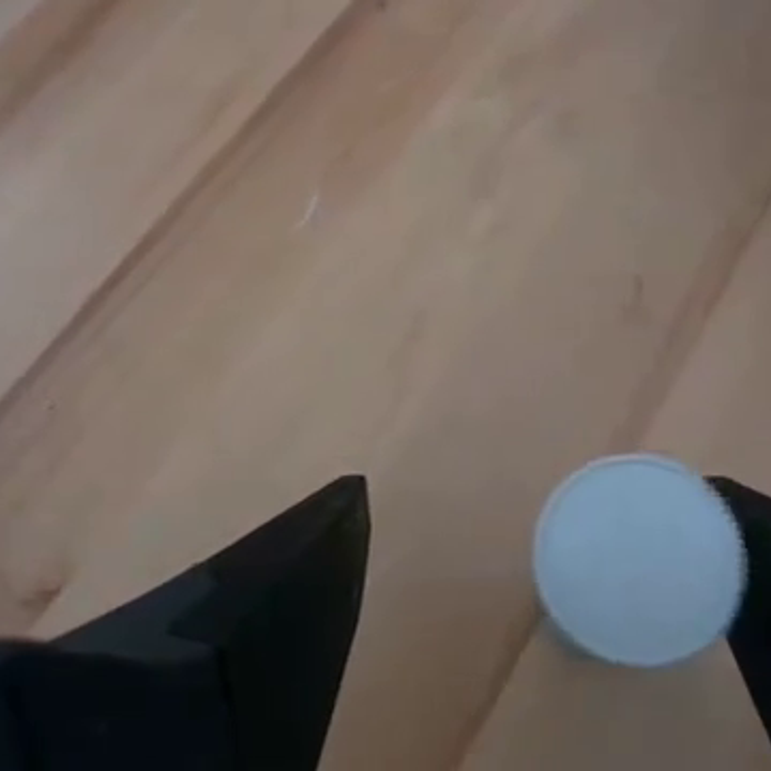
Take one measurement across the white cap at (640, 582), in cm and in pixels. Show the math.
Physical span ≈ 2.9 cm
Edges: (640, 455), (640, 667)
Apparent span = 667 - 455 = 212 px
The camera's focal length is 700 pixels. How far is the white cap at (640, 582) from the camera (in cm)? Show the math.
Depth = focal length * physical span / apparent span = 700 * 2.9 / 212 = 9.6 cm
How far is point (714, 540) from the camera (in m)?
0.095
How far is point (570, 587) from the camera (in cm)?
9.6
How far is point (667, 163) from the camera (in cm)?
19.1
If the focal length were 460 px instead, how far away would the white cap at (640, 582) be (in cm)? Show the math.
Depth = focal length * physical span / apparent span = 460 * 2.9 / 212 = 6.3 cm
